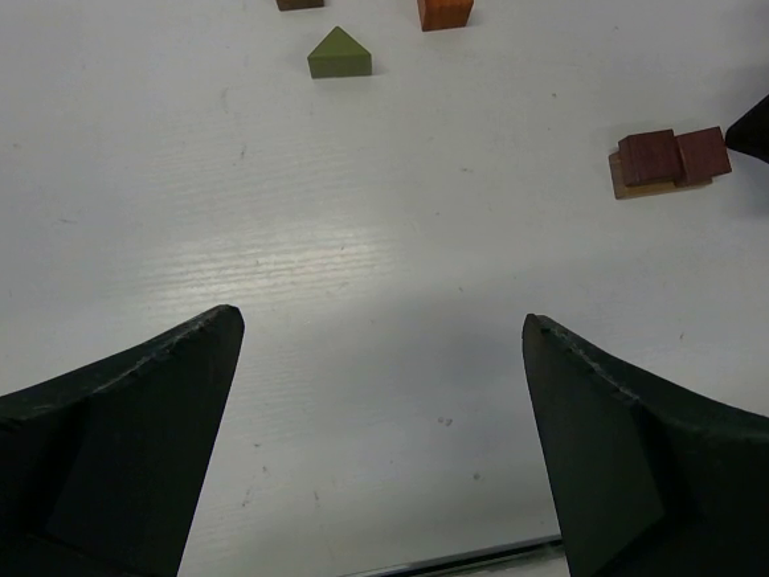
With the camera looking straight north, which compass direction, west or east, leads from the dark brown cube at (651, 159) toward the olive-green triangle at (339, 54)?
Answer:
west
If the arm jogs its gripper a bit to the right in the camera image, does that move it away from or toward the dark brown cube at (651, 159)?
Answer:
toward
